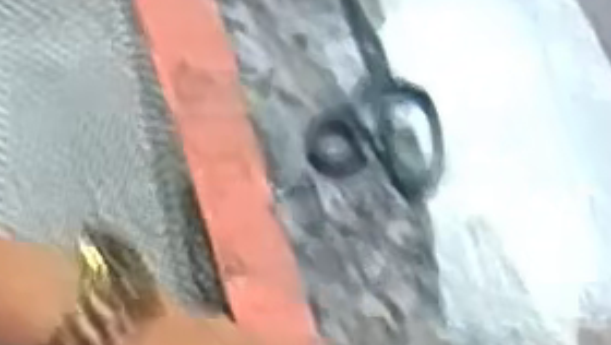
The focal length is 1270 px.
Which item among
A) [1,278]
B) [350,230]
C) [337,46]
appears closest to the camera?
[1,278]

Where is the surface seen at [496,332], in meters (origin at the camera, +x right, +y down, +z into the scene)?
(0.103, 0.087, 0.701)

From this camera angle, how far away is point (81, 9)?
26.63 inches

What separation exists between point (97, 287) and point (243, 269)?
0.445 feet

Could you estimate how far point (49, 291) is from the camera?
0.421 meters

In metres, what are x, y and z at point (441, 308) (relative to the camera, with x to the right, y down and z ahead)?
(0.076, 0.076, 0.719)

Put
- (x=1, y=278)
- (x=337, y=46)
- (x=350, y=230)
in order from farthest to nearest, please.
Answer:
(x=337, y=46) > (x=350, y=230) > (x=1, y=278)

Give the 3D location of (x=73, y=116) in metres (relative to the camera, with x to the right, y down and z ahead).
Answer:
(-0.119, -0.029, 0.645)

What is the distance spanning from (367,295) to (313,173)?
0.320ft

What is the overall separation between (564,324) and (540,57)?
198 mm

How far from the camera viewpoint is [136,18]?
65.7 cm

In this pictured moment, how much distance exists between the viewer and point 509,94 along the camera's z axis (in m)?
0.821

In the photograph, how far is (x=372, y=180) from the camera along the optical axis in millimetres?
766

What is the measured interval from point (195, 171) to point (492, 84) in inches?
11.56

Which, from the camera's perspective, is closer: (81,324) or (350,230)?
(81,324)

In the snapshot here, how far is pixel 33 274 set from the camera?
1.386 feet

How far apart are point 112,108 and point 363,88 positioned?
229 millimetres

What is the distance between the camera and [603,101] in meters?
0.798

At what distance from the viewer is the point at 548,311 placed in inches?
27.99

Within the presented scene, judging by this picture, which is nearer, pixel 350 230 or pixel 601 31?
pixel 350 230

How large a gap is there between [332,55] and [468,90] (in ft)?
0.300

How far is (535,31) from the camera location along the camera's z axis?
2.766ft
